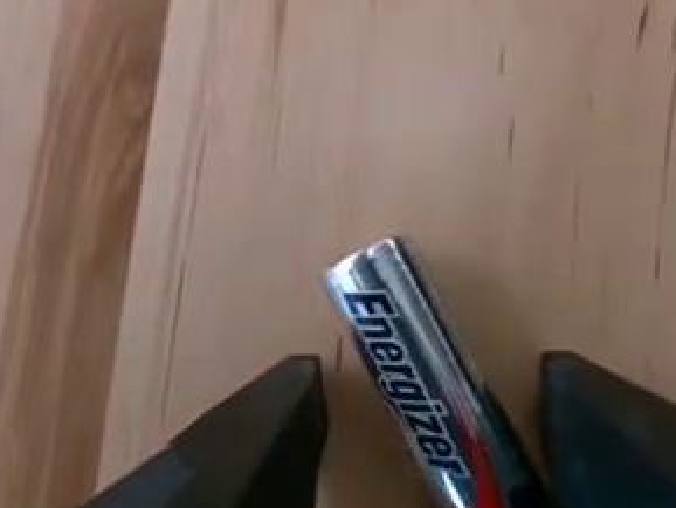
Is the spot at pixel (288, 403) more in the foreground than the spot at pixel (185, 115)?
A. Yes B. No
A.
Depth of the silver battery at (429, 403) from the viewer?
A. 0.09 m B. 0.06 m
A.
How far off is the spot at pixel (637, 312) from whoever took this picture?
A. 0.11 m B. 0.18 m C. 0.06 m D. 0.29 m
A.
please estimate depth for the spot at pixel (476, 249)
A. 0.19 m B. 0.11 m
B.
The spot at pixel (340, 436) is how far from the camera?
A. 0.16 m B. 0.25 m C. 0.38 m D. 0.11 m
D.
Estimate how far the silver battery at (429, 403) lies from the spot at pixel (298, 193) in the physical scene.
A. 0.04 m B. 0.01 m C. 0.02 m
A.
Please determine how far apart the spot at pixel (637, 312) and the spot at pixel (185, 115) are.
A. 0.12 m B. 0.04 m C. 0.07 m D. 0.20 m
C.
